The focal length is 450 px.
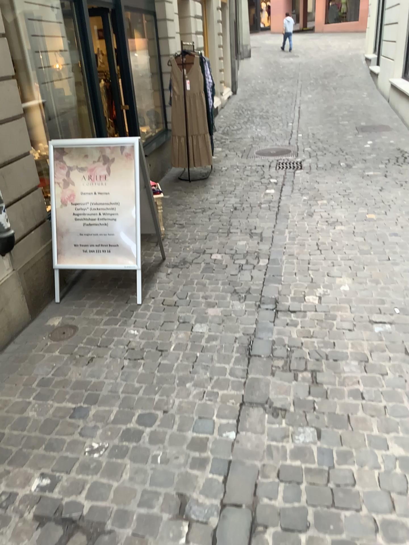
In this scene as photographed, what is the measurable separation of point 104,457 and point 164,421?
319 mm

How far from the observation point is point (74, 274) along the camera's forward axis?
349cm

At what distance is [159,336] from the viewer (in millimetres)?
2832

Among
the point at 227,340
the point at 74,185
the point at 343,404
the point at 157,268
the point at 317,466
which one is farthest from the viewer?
the point at 157,268

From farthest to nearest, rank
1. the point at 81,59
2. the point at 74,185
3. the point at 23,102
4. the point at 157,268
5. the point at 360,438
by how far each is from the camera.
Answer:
the point at 81,59 > the point at 157,268 > the point at 74,185 > the point at 23,102 > the point at 360,438

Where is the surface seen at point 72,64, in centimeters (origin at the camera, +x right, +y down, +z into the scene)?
(-126, -195, 435)

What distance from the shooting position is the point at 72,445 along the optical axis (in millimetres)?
2037

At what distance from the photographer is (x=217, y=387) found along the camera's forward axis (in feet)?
7.71

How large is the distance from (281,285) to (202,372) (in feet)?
3.76

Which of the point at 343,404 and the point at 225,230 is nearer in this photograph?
the point at 343,404

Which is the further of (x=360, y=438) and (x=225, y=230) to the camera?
(x=225, y=230)

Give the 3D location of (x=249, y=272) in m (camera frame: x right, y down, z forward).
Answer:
(0.36, 0.05, 3.59)

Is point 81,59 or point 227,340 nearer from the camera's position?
point 227,340

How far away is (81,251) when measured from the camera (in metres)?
3.26

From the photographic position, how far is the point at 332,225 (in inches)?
171

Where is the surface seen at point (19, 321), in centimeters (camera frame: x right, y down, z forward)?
(-121, 36, 296)

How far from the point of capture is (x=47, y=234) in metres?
3.24

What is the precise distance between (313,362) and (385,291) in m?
1.01

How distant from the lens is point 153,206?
12.6ft

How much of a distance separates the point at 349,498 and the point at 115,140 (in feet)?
8.55

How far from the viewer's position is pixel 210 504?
1.74 meters

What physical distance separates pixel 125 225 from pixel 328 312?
4.93 ft

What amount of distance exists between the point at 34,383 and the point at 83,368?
0.27 metres
